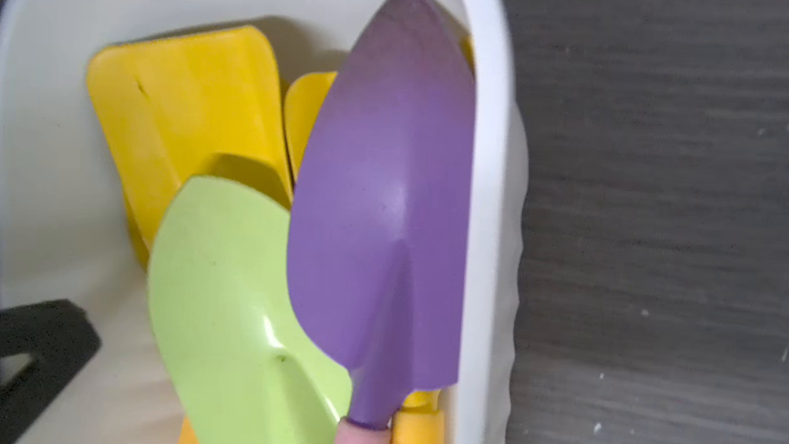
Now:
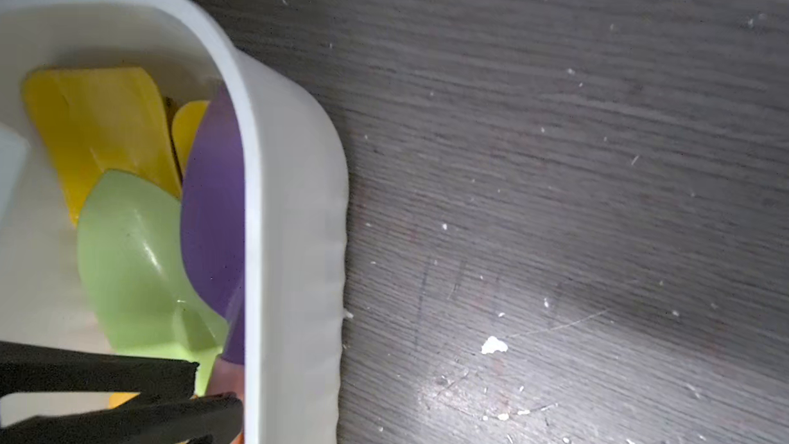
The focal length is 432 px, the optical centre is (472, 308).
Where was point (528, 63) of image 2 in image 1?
hidden
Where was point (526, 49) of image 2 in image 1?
hidden
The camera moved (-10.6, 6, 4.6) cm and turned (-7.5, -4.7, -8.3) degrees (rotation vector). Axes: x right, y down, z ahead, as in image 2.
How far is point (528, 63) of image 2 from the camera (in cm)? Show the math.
Same point in image 1: hidden, so can't triangulate
Depth by eye ≈ 15.4 cm
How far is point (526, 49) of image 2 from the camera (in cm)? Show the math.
Same point in image 1: hidden, so can't triangulate
Depth by eye ≈ 15.3 cm
